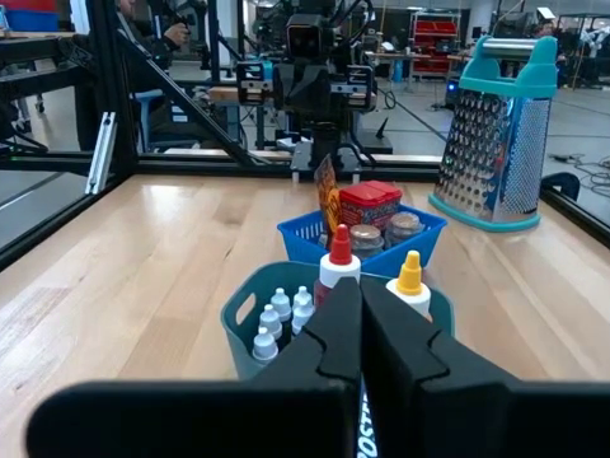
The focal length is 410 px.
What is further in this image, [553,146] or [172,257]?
[553,146]

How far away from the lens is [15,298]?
1.326 ft

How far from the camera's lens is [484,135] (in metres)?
0.542

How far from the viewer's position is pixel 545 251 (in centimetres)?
50.5

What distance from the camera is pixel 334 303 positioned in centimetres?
8.7

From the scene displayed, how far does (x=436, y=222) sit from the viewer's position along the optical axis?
0.439m

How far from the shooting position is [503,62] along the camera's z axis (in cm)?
55.9

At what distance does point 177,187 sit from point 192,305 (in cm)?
34.7

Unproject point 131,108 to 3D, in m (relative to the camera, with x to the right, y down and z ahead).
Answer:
(-0.301, -0.209, 0.728)

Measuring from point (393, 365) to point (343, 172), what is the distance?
2.190 ft

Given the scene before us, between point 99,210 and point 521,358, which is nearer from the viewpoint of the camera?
point 521,358

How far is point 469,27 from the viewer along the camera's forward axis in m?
4.648

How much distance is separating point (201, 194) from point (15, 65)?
1.263 feet

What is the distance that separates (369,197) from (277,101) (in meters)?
0.213

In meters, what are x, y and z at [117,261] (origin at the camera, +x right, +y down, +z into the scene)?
(-0.210, 0.036, 0.472)

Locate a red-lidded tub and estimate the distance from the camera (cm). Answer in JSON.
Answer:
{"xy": [370, 201], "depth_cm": 42.1}

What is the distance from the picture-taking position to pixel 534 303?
1.322 feet

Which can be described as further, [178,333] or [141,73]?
[141,73]
